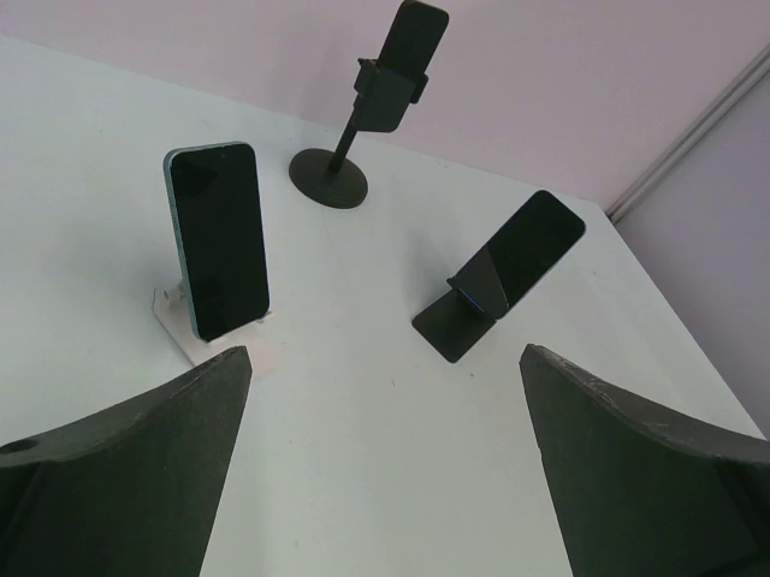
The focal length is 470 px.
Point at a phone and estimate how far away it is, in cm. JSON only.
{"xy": [212, 186], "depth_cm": 33.1}
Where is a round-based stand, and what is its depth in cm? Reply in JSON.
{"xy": [343, 189], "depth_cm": 63.6}
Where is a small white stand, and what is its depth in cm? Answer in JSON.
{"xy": [170, 305], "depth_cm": 42.4}
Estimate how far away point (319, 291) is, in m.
0.520
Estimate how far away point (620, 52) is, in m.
0.761
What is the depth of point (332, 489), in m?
0.386
